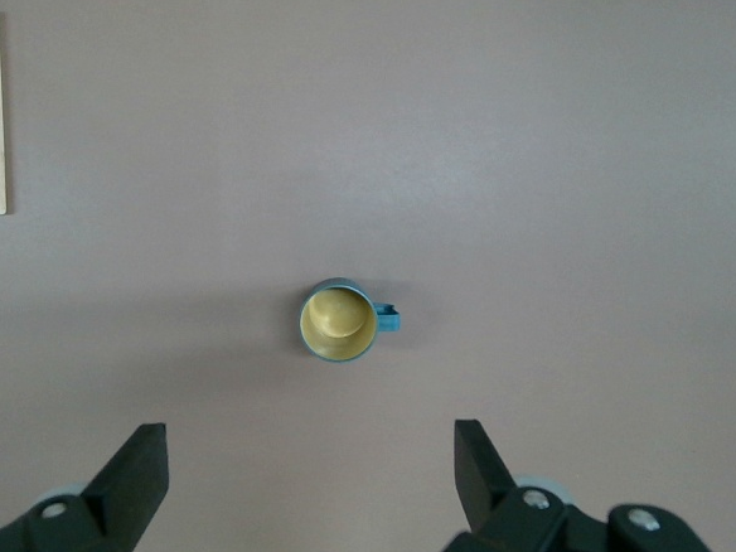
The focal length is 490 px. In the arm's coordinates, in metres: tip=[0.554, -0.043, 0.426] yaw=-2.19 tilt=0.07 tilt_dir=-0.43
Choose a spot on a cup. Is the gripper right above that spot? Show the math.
Cup: pixel (342, 323)
Spot straight below the gripper: (335, 288)
Gap right in the image ≈ 0.006 m
Gap up in the image ≈ -0.045 m
Image right, in the arm's axes = (cos(yaw), sin(yaw)) = (cos(-2.19), sin(-2.19)) = (-0.580, -0.814)
Image up, in the arm's axes = (-sin(yaw), cos(yaw)) = (0.814, -0.580)
Move = gap right × image right + gap up × image up = 0.006 × (-0.580, -0.814) + (-0.045) × (0.814, -0.580) = (-0.040, 0.021) m
Goal = tip + move = (0.554, -0.043) + (-0.040, 0.021) = (0.514, -0.022) m
Length of the move = √((-0.040)² + 0.021²) = 0.045 m
Lined up (within 0.02 m)? 0.045 ≥ 0.02, so no
